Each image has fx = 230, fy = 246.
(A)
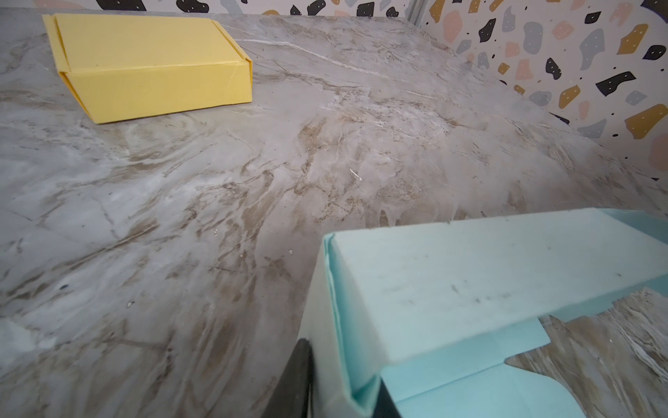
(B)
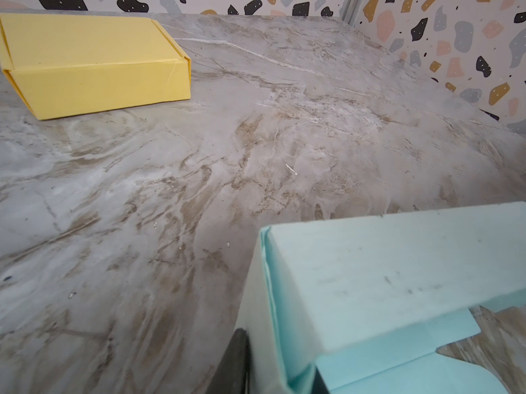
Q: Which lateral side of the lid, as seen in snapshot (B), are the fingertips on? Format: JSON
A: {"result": "right"}
